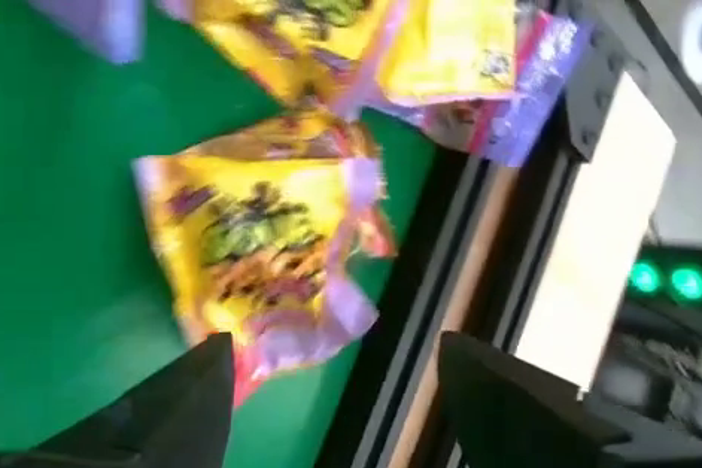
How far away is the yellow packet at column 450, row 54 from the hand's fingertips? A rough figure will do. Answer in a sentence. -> I estimate 12 cm.
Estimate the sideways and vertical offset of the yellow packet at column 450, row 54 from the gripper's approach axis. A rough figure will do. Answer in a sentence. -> Shift 4 cm to the right and 7 cm up.
